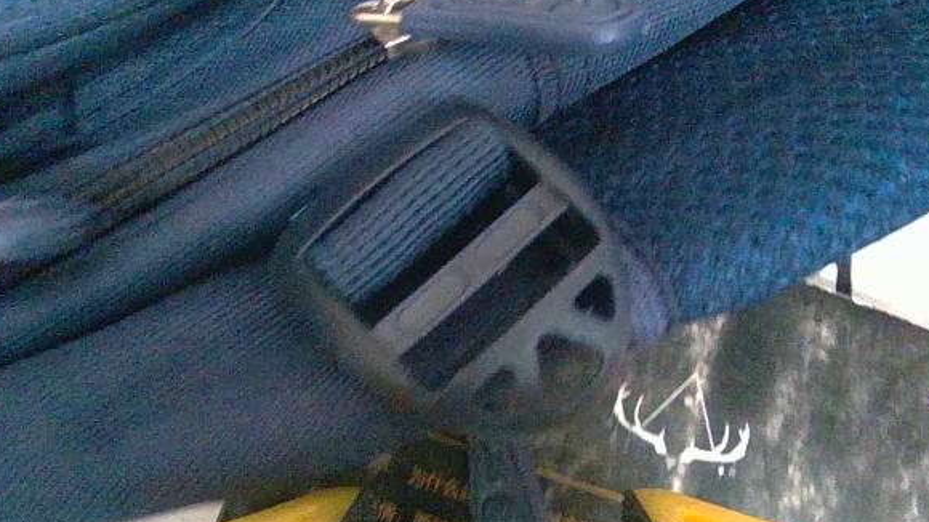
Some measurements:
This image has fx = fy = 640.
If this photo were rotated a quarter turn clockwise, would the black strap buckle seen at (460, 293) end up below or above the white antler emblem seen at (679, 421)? above
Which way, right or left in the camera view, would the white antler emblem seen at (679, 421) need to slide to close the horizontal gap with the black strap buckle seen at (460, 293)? left
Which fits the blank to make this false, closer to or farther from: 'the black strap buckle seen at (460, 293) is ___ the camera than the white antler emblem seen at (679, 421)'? farther from
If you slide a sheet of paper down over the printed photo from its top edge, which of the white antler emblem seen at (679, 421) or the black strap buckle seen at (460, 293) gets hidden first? the black strap buckle
